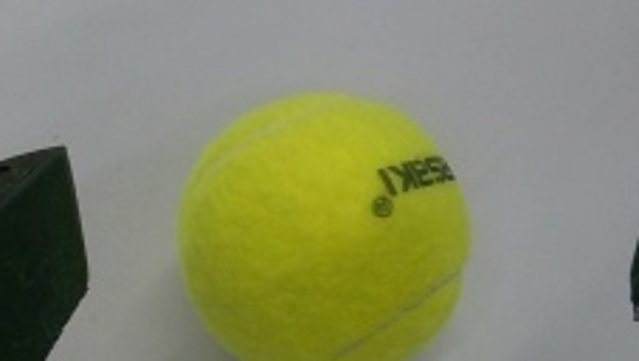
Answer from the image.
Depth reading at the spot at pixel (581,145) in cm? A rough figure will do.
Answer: around 20 cm
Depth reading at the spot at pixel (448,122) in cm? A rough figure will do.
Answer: around 20 cm
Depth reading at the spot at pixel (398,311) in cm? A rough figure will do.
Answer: around 11 cm
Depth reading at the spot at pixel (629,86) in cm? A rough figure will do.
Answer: around 22 cm
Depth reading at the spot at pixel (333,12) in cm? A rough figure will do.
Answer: around 21 cm
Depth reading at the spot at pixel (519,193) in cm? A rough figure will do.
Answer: around 19 cm
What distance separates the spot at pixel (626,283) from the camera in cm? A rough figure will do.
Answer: around 18 cm
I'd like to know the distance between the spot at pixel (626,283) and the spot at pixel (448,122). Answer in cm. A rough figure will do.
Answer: around 7 cm
